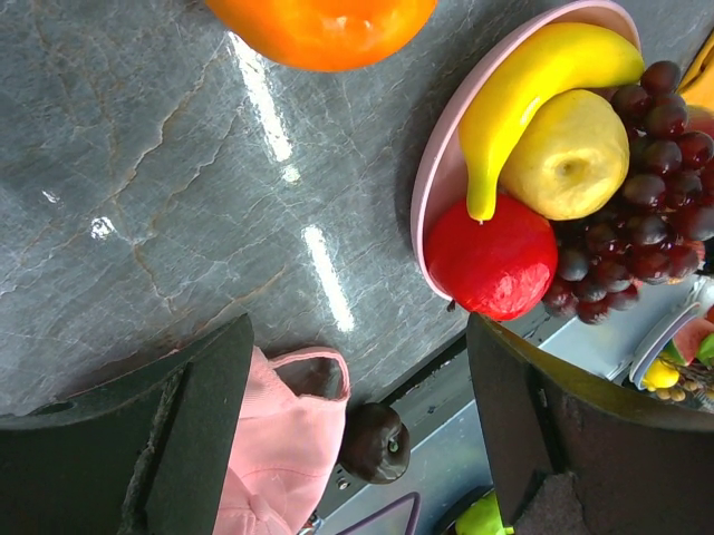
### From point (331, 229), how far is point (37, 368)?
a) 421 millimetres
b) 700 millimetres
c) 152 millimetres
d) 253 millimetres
c

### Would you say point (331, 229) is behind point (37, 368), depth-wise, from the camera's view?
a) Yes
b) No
a

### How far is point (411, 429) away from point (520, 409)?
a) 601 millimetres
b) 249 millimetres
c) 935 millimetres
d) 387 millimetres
d

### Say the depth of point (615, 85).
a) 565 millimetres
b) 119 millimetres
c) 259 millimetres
c

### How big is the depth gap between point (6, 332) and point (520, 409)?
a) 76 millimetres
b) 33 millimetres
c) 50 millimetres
a

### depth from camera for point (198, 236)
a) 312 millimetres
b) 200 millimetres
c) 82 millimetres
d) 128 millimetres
b

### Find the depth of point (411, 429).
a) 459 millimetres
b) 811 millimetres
a

